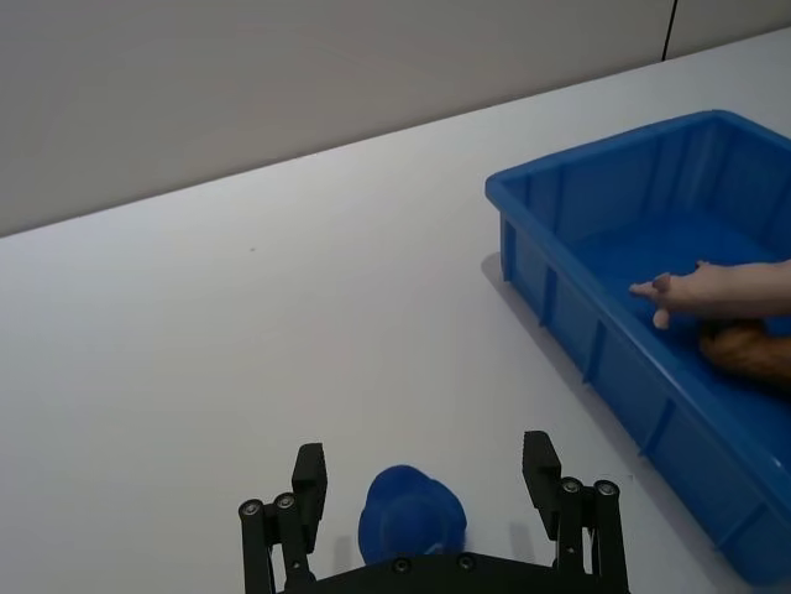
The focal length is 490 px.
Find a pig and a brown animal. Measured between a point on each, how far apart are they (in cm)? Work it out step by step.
Pig: at (724, 290), depth ≈ 23.2 cm
Brown animal: at (749, 350), depth ≈ 23.7 cm
Difference across the image ≈ 3.4 cm
Depth difference = 23.7 - 23.2 = 0.5 cm
Distance = sqrt(difference across the image^2 + depth difference^2) = sqrt(3.4^2 + 0.5^2) = 3.4 cm
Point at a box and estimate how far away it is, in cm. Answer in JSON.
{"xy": [581, 285], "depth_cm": 22.1}
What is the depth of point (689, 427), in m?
0.19
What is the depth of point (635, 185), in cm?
31.9
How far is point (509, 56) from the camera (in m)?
0.49
